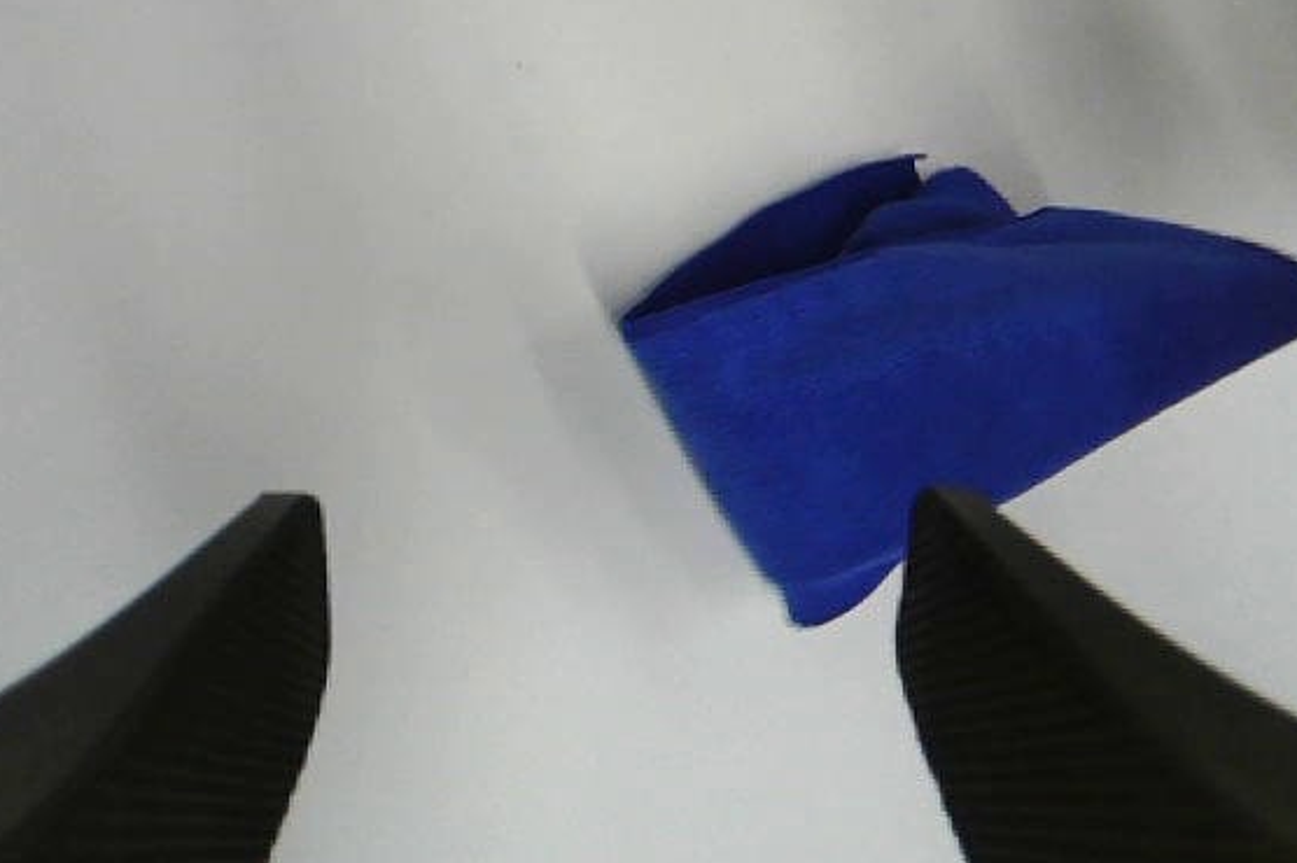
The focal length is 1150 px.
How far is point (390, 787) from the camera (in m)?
0.362
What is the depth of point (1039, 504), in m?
0.444
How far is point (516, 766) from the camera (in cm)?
37.3
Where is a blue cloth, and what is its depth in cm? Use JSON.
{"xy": [889, 334], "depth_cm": 37.8}
